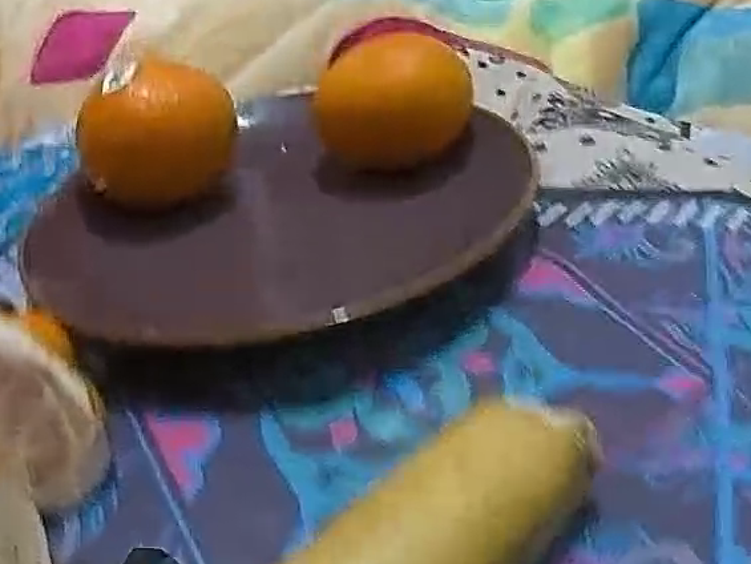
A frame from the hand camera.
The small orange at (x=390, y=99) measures 0.062 meters across.
